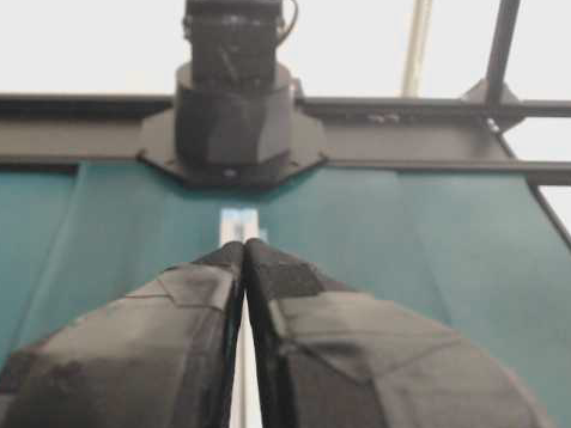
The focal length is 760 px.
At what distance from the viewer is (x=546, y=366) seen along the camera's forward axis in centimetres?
57.0

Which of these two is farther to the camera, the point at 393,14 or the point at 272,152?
the point at 393,14

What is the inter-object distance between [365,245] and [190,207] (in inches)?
6.82

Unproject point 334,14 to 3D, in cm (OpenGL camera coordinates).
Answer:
(9.9, 40.3, -155.0)

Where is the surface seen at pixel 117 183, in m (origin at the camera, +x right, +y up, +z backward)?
(-0.172, 0.031, -0.777)

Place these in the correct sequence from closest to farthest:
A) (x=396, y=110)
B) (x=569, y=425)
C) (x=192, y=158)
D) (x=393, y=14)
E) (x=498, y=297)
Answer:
(x=569, y=425), (x=498, y=297), (x=192, y=158), (x=396, y=110), (x=393, y=14)

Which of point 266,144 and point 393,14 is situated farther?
point 393,14

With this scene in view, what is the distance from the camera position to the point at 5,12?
59.91 inches

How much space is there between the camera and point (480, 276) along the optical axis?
0.670m

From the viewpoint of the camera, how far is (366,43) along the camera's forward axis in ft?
5.187

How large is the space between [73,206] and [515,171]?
1.536 feet

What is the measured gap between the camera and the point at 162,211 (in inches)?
28.77

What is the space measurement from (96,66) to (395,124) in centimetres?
83.8

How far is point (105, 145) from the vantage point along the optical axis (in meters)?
0.870

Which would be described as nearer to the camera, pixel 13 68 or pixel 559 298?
pixel 559 298

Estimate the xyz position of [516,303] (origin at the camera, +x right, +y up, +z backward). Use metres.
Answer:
(0.190, -0.074, -0.638)

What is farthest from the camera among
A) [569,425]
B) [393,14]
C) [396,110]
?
[393,14]

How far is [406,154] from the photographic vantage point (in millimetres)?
880

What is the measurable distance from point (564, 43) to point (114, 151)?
41.17 inches

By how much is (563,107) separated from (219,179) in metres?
0.488

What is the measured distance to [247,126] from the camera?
0.742m

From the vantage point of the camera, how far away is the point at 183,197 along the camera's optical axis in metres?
0.754

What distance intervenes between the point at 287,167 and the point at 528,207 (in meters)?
0.245
